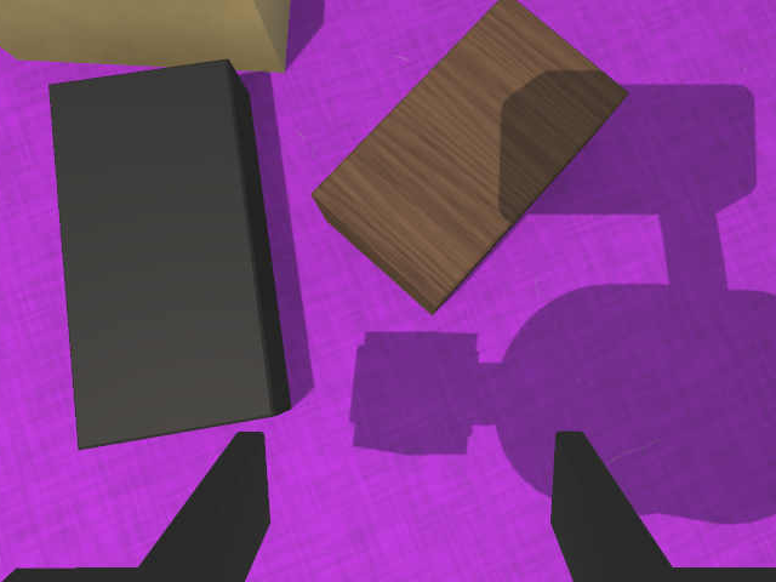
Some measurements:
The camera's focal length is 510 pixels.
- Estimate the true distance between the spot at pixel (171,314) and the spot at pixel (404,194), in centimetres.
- Approx. 7.4 cm.
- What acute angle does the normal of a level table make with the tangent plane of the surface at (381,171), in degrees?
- Approx. 90°.
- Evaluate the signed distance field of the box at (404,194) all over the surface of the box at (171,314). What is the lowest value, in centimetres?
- Approx. 2.0 cm.
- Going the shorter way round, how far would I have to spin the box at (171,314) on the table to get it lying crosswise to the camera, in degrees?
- Approx. 81°.
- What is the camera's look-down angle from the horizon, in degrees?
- Approx. 82°.
